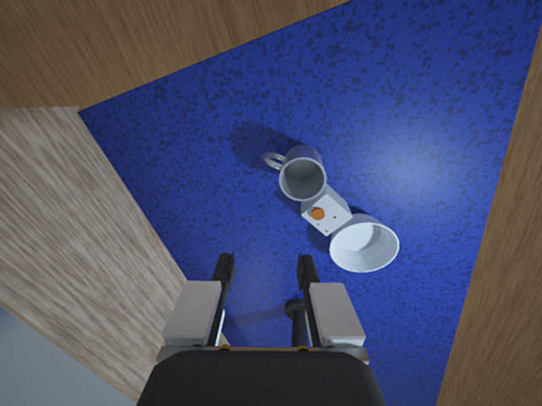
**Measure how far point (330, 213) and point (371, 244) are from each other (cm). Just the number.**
17

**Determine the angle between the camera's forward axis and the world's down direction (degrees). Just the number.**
30

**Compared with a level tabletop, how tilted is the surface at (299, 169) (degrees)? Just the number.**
0

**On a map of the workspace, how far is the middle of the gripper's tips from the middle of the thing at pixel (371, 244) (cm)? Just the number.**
22

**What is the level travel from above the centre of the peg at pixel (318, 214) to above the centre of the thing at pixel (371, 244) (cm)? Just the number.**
13

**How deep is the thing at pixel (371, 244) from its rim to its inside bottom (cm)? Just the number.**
5

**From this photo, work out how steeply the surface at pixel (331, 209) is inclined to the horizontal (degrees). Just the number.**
0

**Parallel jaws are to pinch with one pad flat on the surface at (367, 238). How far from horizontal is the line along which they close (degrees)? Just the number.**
90

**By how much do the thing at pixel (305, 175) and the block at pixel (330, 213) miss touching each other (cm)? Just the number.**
2

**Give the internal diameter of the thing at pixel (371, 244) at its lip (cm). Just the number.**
12

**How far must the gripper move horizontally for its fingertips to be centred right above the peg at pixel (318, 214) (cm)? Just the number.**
9

